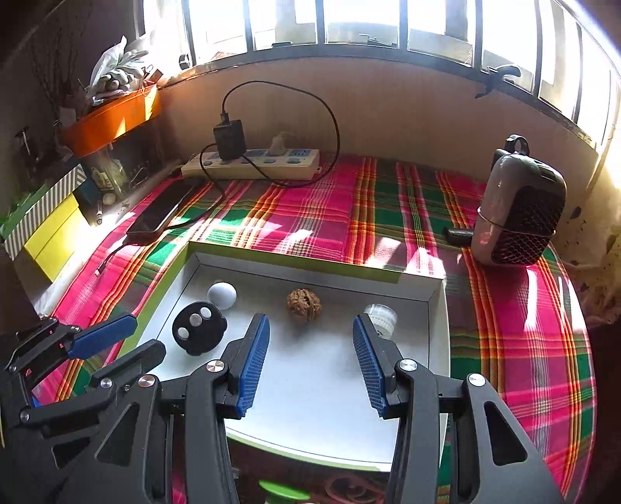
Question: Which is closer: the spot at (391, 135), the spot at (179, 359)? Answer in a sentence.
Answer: Of the spot at (391, 135) and the spot at (179, 359), nearest the camera position is the spot at (179, 359).

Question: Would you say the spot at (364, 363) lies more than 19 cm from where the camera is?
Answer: no

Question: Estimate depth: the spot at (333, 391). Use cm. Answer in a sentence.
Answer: From the look of it, the spot at (333, 391) is 15.5 cm from the camera.

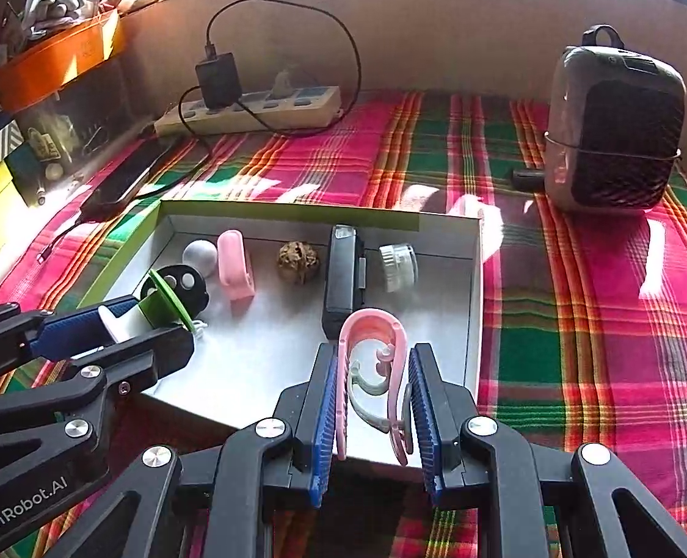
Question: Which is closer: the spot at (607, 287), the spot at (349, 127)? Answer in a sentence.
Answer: Of the spot at (607, 287) and the spot at (349, 127), nearest the camera position is the spot at (607, 287).

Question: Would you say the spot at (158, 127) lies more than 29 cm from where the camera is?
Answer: yes

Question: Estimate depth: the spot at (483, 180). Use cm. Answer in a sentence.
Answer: From the look of it, the spot at (483, 180) is 29.8 cm from the camera.

